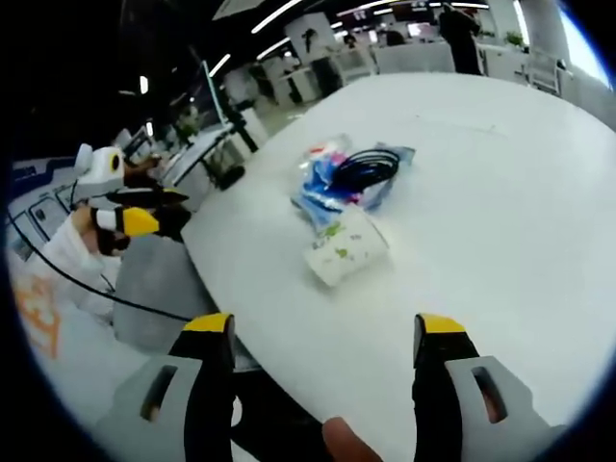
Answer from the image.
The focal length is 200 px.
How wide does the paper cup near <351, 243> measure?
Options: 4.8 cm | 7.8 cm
7.8 cm

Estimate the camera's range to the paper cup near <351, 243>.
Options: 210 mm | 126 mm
210 mm

